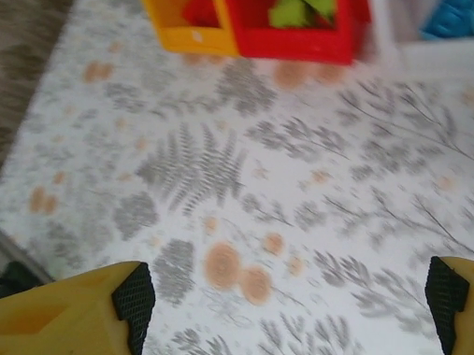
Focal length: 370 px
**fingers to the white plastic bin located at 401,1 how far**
approx. 22.9 centimetres

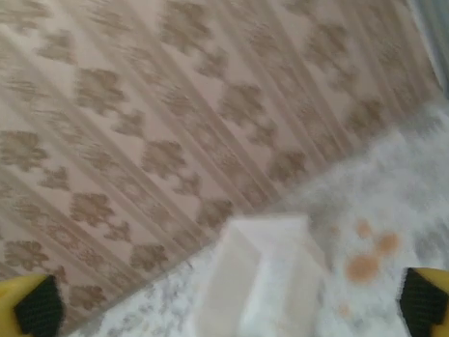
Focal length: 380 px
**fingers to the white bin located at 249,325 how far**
approx. 41.5 centimetres

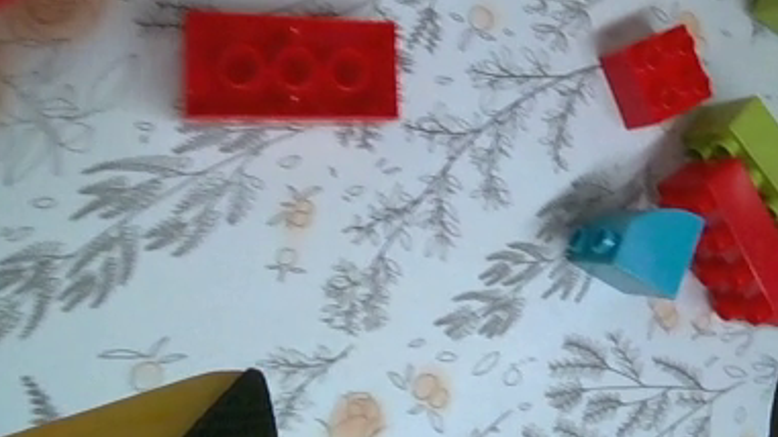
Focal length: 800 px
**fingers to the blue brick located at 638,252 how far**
approx. 18.5 centimetres

